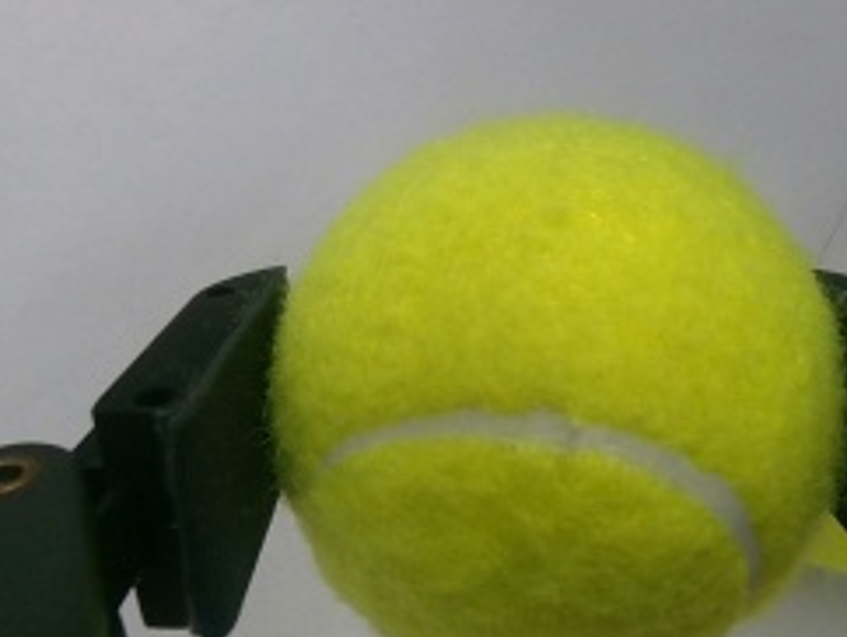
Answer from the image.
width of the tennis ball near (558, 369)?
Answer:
6.4 cm
